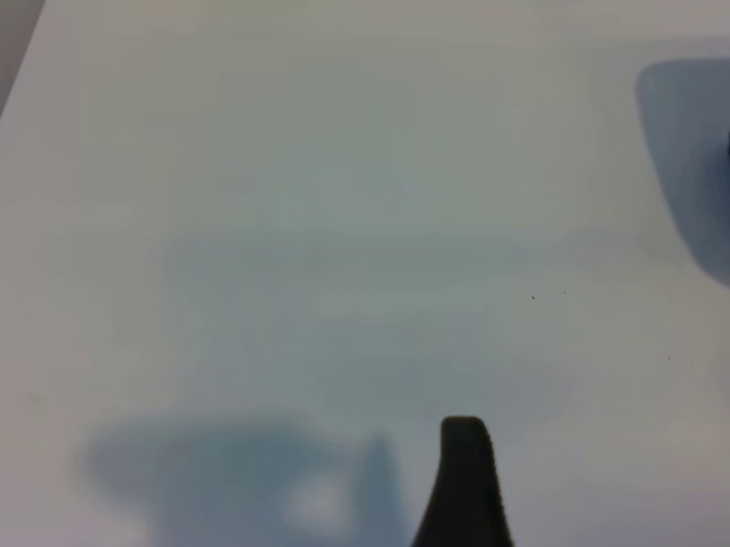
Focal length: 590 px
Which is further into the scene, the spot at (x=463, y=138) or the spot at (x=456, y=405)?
The spot at (x=463, y=138)
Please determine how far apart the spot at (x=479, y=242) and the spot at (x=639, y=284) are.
Approximately 9.0 centimetres
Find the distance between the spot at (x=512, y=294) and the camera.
Approximately 32.3 centimetres
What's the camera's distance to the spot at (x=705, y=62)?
Approximately 41.3 centimetres
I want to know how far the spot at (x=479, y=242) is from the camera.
Approximately 33.9 centimetres
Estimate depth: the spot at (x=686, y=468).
Approximately 28.1 centimetres
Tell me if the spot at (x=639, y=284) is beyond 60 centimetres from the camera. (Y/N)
N
